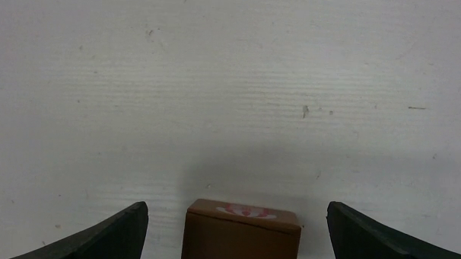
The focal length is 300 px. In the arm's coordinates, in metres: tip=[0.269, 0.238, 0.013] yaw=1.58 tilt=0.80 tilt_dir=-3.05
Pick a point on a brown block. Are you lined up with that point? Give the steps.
Brown block: pixel (242, 238)
Going straight down, the gripper lands at: (243, 194)
Gap right in the image: about 0.002 m
Gap up in the image: about -0.018 m
Image right, in the arm's axes = (cos(yaw), sin(yaw)) = (cos(1.58), sin(1.58)) = (-0.009, 1.000)
Image up, in the arm's axes = (-sin(yaw), cos(yaw)) = (-1.000, -0.009)
Move = gap right * image right + gap up * image up = 0.002 * (-0.009, 1.000) + (-0.018) * (-1.000, -0.009) = (0.018, 0.002) m
Goal = tip + move = (0.269, 0.238) + (0.018, 0.002) = (0.287, 0.240) m
Distance to move = sqrt(0.018^2 + 0.002^2) = 0.018 m
Lined up (within 0.02 m)? 0.018 < 0.02, so yes
